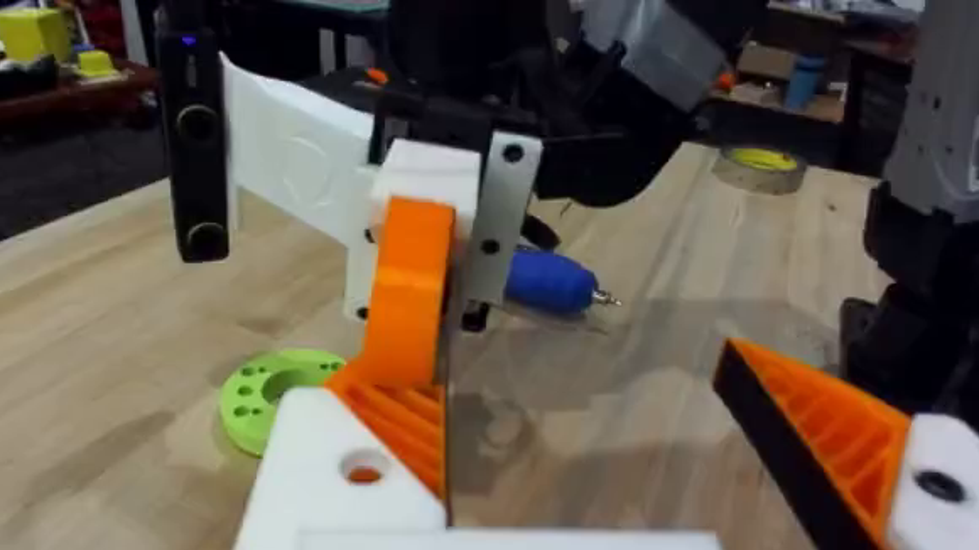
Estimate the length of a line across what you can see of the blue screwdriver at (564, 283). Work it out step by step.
Physical span ≈ 4.8 cm
Endpoints: (555, 316), (572, 260)
Apparent span = √((572 − 555)² + (316 − 260)²) = 59 px
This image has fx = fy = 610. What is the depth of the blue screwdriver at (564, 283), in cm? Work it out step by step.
Depth = focal length × physical span / apparent span = 610 × 4.8 / 59 = 49.6 cm
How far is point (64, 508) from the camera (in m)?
0.332
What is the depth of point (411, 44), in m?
0.310
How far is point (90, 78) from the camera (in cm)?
142.7
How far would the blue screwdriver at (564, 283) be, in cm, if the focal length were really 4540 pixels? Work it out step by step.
Depth = focal length × physical span / apparent span = 4540 × 4.8 / 59 = 369.4 cm
